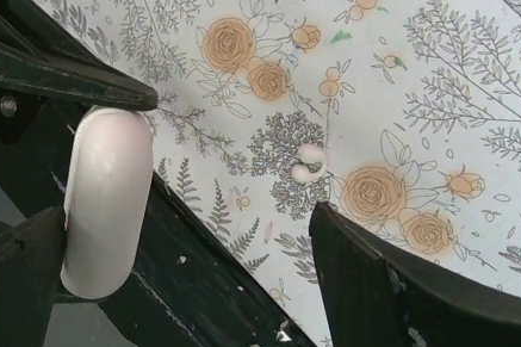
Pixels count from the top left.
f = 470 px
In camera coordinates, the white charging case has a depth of 14.3 cm.
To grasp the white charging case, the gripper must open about 2.7 cm.
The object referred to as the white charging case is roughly 6.7 cm long.
